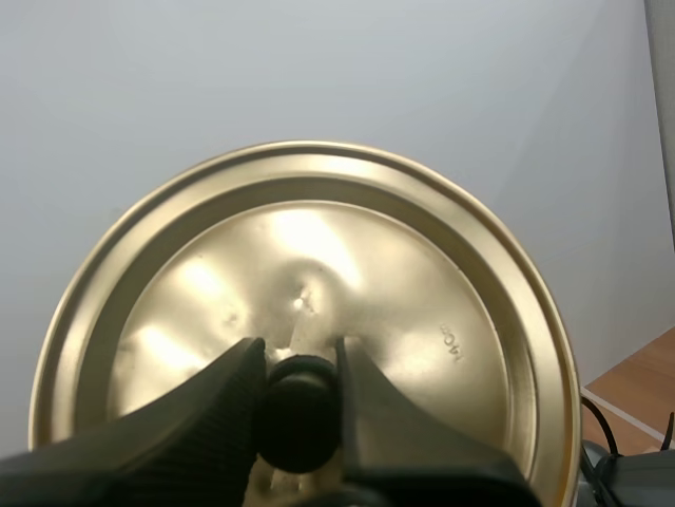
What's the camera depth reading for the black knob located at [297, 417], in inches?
It's roughly 4.2 inches from the lens.

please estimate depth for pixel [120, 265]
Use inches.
Around 5.3 inches.

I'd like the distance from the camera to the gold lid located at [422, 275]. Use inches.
5.5 inches.

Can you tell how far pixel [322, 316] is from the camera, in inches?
Looks like 5.4 inches.

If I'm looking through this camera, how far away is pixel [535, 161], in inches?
The camera is 22.9 inches from pixel [535, 161].

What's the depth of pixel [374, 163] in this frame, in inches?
That's 5.4 inches.

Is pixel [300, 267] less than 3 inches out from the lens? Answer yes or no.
no

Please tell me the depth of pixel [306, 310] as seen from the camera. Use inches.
Close to 5.5 inches.

